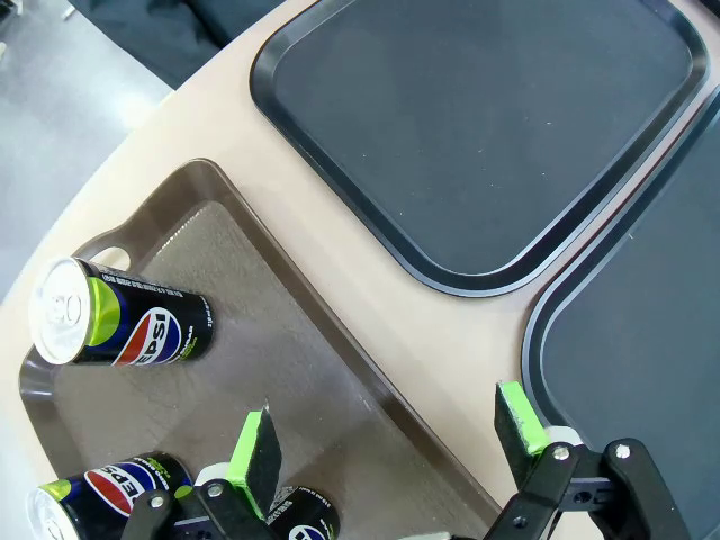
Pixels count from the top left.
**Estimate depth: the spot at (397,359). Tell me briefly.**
The distance from the camera to the spot at (397,359) is 24.3cm.

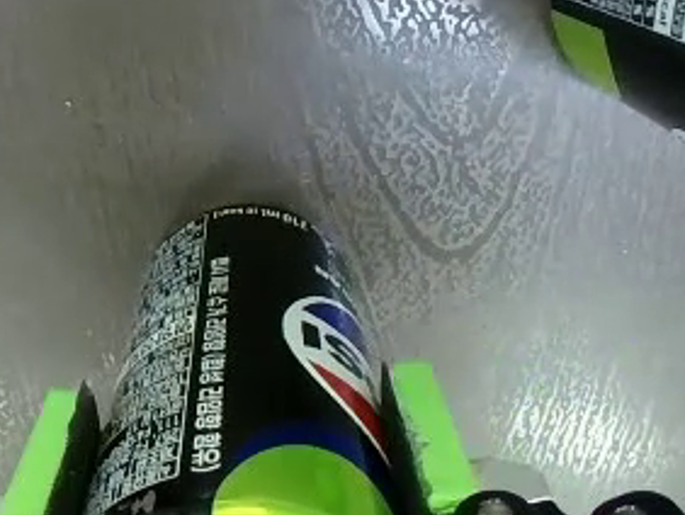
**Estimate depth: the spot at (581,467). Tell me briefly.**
The distance from the camera to the spot at (581,467) is 26.5cm.

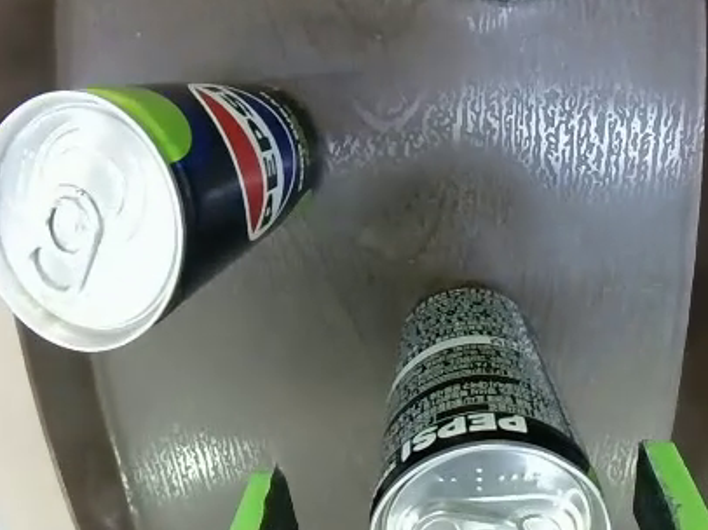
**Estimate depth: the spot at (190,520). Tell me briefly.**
The distance from the camera to the spot at (190,520) is 28.2cm.

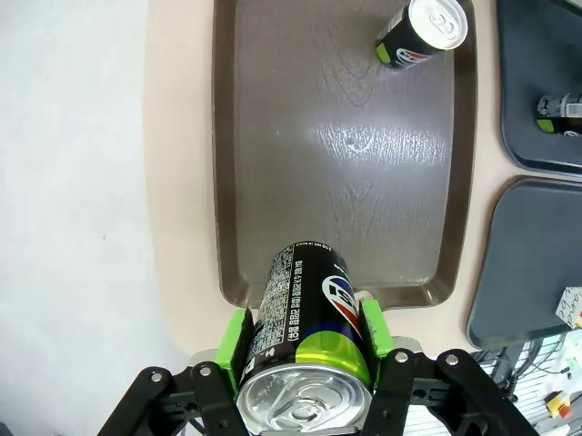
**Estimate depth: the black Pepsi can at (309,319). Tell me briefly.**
The distance from the camera to the black Pepsi can at (309,319) is 11.5cm.

